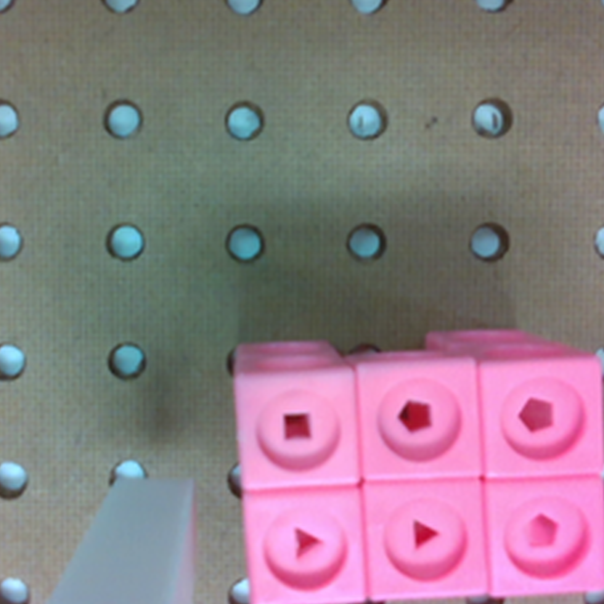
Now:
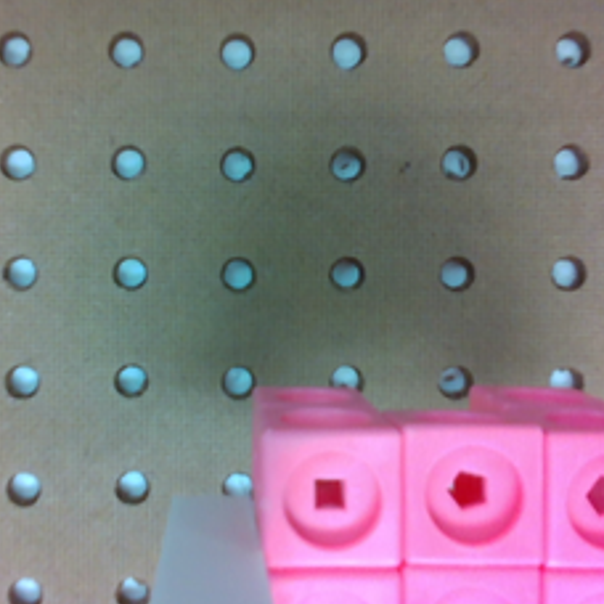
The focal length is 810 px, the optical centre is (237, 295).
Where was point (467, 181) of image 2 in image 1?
[501, 138]
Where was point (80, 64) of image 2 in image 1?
[69, 9]
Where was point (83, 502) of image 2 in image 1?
[74, 494]
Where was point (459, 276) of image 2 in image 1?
[492, 245]
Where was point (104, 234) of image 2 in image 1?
[96, 198]
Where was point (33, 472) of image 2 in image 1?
[18, 462]
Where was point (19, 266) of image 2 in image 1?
[2, 234]
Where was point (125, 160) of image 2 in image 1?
[119, 116]
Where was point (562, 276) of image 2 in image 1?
out of view
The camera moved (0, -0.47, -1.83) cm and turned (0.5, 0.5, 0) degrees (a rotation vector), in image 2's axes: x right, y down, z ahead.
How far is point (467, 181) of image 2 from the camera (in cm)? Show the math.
In image 1: (501, 138)
Lens distortion: small
With the camera's turn undone = (501, 138) rotated by (-0.5, -0.5, 0) degrees = (493, 146)
Shift in y = 146 − 181 = -35 px
Pixels from centre = 146 − 295 = -149 px
Depth = (focal length × move down − pixels from centre × move ahead) ÷ shift = (810 × (-0.47) − (-149) × (-1.83)) ÷ (-35) = (-380.7 − 272.67) ÷ (-35) = -653.37 ÷ (-35) = 18.7 cm
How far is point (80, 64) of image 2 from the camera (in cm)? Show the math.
In image 1: (69, 9)
Lens distortion: small
With the camera's turn undone = (69, 9) rotated by (-0.5, -0.5, 0) degrees = (62, 16)
Shift in y = 16 − 64 = -48 px
Pixels from centre = 16 − 295 = -279 px
Depth = (focal length × move down − pixels from centre × move ahead) ÷ shift = (810 × (-0.47) − (-279) × (-1.83)) ÷ (-48) = (-380.7 − 510.57) ÷ (-48) = -891.27 ÷ (-48) = 18.6 cm
